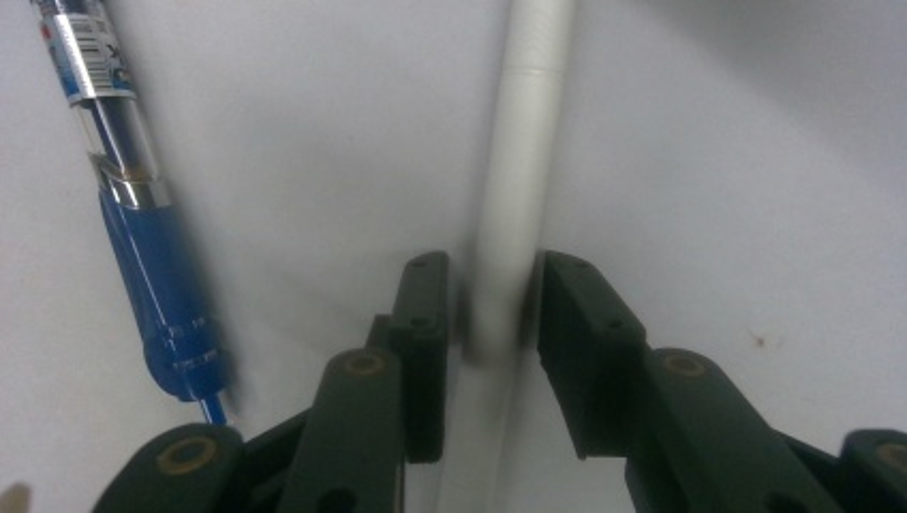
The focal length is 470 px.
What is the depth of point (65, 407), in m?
0.114
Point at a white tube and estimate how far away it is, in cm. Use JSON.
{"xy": [527, 114], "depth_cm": 9.7}
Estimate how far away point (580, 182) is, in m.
0.105
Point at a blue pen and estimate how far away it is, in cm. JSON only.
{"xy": [185, 360], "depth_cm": 10.1}
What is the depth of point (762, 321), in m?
0.111
